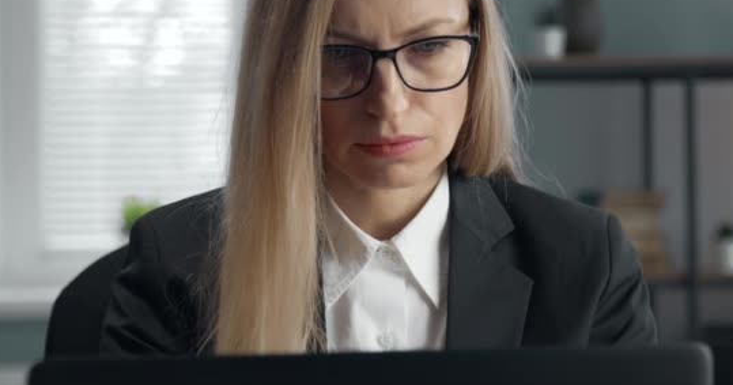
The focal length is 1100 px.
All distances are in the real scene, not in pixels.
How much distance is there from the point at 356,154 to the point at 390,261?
0.52 feet

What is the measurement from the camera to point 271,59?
1.03 meters

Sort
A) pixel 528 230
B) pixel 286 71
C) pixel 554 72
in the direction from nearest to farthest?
1. pixel 286 71
2. pixel 528 230
3. pixel 554 72

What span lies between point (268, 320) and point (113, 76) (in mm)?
2525

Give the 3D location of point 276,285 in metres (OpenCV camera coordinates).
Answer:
(-0.09, 0.09, 1.07)

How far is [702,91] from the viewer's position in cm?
331

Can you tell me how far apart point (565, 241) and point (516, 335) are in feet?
0.41

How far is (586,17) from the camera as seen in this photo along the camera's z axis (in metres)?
3.13

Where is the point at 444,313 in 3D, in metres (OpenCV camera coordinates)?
(0.08, 0.13, 1.17)

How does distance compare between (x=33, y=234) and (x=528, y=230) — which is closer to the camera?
(x=528, y=230)

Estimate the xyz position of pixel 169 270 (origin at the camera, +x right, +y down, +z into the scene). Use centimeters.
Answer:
(-21, 8, 119)

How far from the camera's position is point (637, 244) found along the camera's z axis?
10.0ft

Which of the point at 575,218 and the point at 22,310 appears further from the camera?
the point at 22,310

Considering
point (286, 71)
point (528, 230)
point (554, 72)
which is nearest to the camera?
point (286, 71)

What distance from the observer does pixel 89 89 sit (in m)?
3.43

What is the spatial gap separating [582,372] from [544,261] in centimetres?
57

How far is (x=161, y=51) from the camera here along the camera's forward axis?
3450 mm

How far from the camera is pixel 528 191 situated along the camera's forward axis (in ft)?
4.14

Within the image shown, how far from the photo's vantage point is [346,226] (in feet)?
3.82

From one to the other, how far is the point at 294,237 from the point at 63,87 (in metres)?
2.54

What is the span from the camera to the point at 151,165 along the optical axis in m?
3.46

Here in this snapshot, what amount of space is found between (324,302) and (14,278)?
2571 mm
